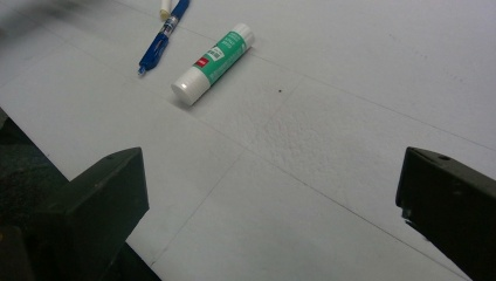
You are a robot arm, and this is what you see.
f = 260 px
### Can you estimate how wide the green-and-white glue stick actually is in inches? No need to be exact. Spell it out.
One inch

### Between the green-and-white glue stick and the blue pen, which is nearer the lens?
The green-and-white glue stick

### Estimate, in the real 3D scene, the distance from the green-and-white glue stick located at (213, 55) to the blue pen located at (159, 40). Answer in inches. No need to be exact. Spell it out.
Four inches

